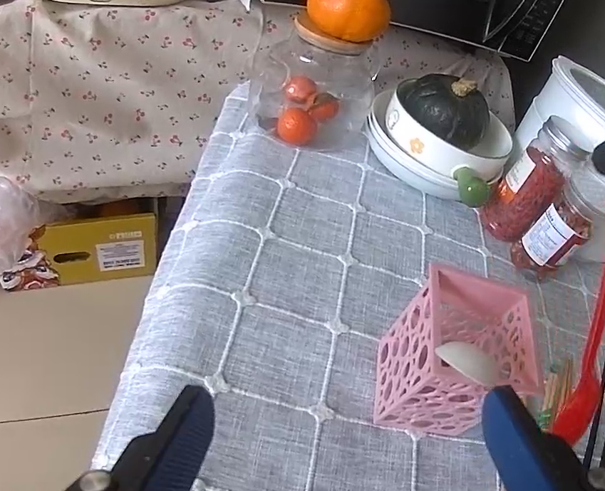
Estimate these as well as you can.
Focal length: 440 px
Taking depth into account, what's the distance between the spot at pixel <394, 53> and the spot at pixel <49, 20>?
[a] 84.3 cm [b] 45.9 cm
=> b
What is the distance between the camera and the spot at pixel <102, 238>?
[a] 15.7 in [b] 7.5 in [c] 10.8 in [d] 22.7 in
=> d
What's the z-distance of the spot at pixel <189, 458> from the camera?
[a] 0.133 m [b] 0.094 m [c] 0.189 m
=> b
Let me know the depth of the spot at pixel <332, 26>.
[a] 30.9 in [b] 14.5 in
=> b
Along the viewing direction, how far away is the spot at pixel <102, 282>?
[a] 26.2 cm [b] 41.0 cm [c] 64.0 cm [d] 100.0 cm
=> c
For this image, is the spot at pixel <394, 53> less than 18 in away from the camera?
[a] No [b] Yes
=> a
